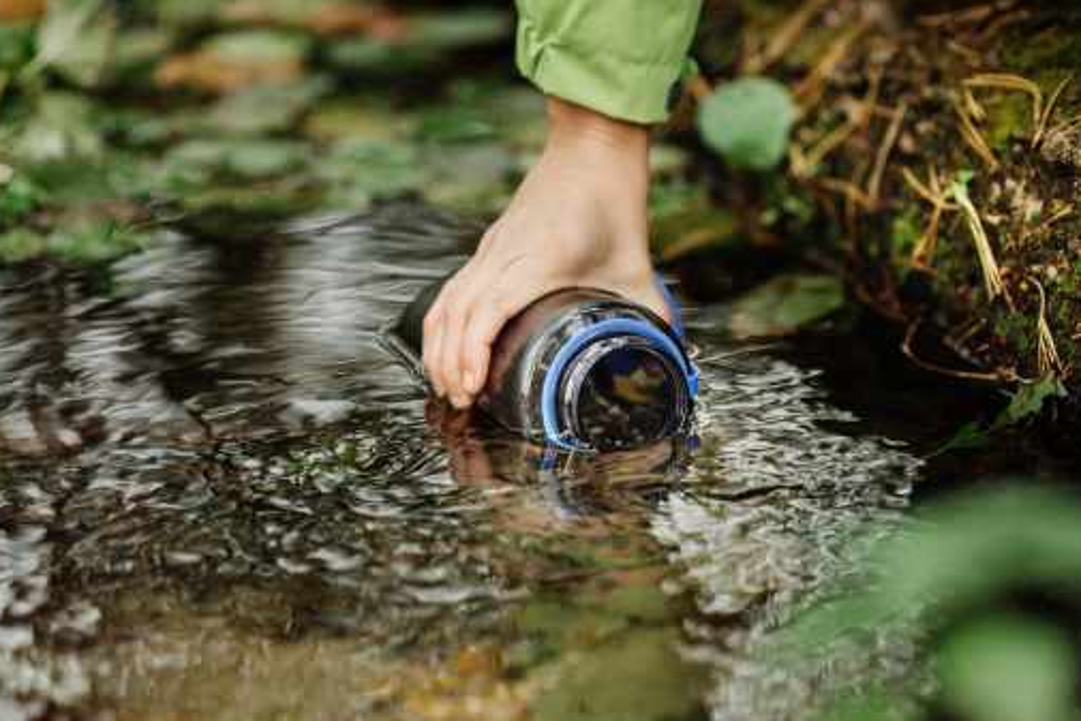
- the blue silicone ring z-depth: 982 millimetres.
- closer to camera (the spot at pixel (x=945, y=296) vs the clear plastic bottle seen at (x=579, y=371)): The clear plastic bottle seen at (x=579, y=371).
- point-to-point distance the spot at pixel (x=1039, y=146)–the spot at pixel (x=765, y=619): 320 millimetres.
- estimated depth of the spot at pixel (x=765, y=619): 881 millimetres.
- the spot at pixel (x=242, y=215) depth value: 1361 millimetres.
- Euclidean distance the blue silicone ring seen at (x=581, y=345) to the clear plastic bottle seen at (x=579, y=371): 11 millimetres.
